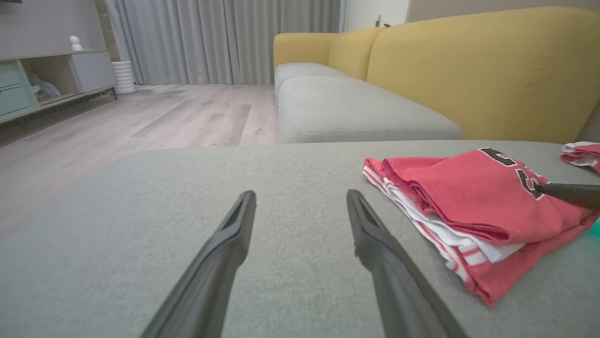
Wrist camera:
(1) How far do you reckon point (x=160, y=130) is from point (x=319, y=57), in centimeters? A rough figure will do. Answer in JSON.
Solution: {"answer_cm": 186}
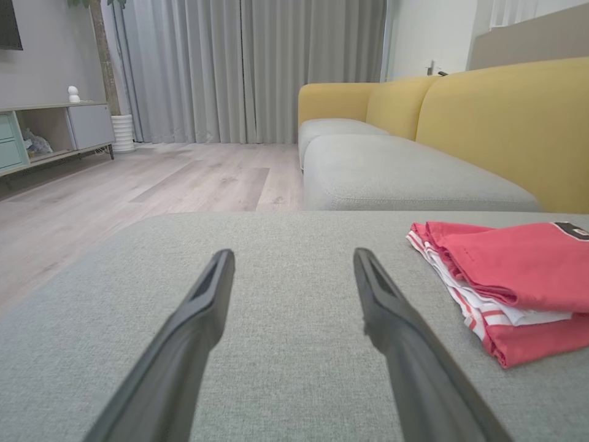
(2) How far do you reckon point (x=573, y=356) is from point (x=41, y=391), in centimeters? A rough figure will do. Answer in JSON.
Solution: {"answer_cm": 39}
